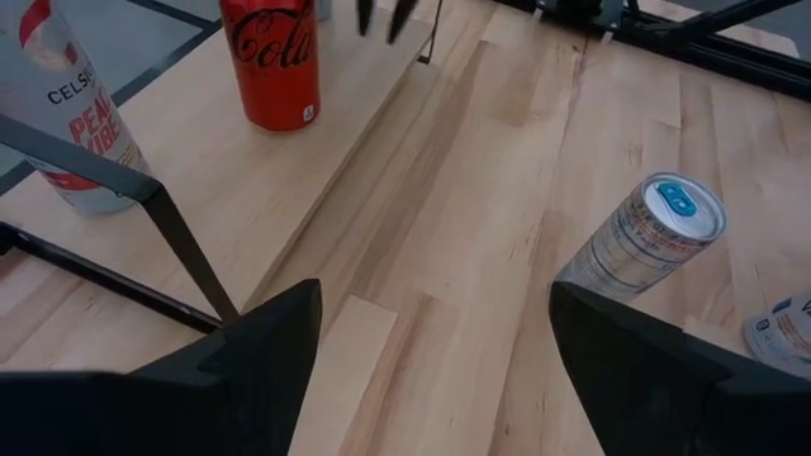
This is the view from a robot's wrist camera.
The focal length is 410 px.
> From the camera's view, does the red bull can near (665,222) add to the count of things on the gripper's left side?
no
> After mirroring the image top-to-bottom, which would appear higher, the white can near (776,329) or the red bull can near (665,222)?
the white can
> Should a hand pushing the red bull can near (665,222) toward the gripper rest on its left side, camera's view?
no
